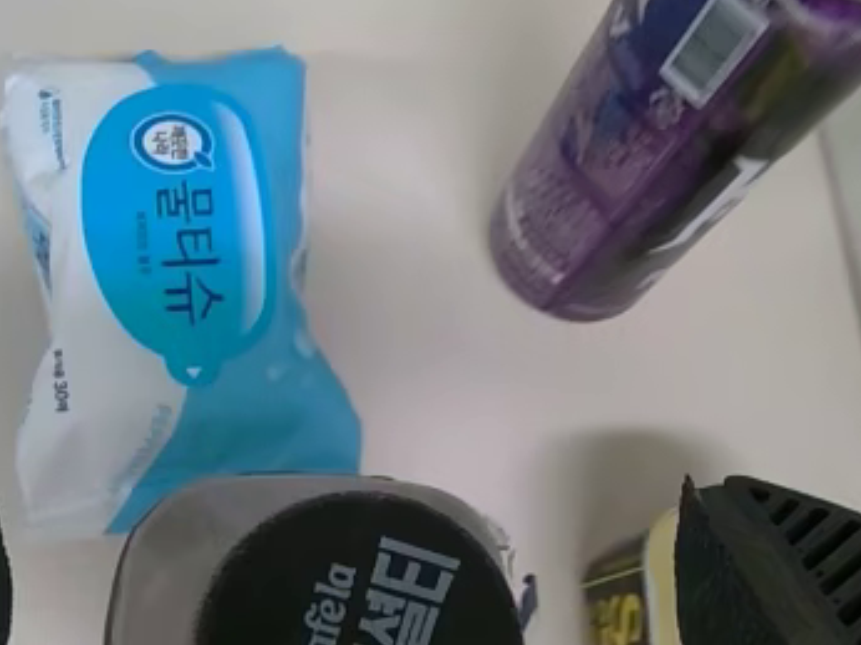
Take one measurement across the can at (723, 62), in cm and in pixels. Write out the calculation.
True size: about 5.3 cm
Edges: (614, 0), (822, 119)
Size in the image = sqrt((822 - 614)^2 + (119 - 0)^2) = 240 px
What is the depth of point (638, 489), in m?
0.31
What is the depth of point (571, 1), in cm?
35.6
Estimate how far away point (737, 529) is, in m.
0.10
